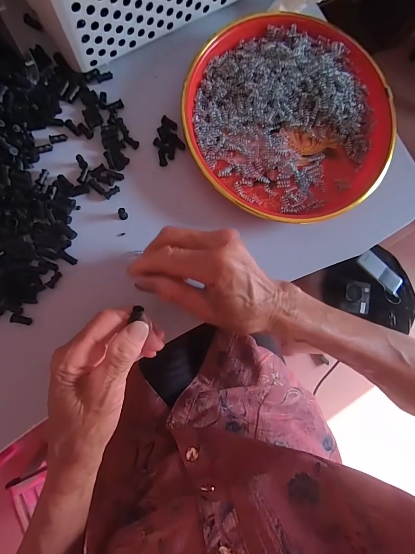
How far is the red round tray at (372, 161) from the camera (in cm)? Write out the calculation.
Edge pixels: (181, 116), (395, 116)
Actual span ~ 22.6 cm
Apparent span = 395 - 181 = 214 px
Focal length ~ 290 px
Depth = focal length * actual span / apparent span = 290 * 22.6 / 214 = 30.6 cm
